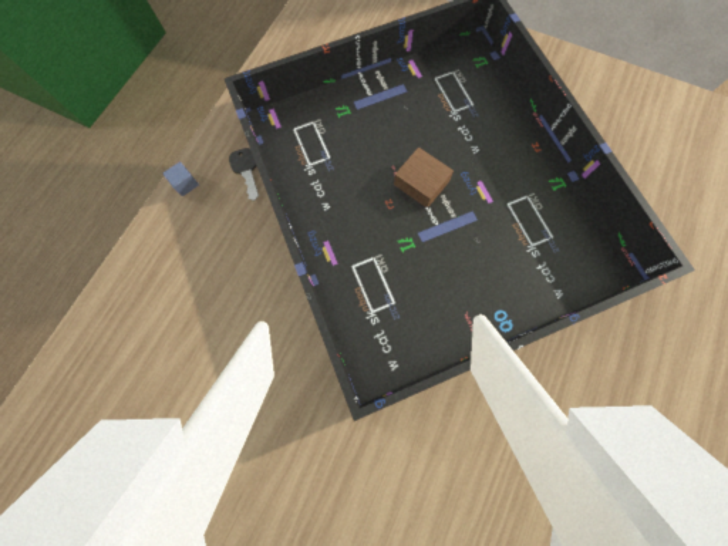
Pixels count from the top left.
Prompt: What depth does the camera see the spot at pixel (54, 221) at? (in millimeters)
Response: 1330

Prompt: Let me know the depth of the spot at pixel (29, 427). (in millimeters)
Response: 271

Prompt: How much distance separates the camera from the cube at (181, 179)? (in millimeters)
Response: 306

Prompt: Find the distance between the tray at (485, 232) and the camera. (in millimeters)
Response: 304

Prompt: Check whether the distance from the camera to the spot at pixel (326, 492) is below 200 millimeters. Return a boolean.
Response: false

